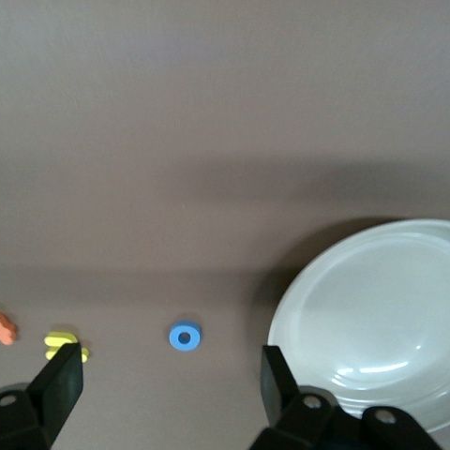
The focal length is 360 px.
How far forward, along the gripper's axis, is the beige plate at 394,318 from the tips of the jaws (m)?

0.125 metres.

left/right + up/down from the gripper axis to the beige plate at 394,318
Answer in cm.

Right: 17.1 centimetres, down: 3.0 centimetres.

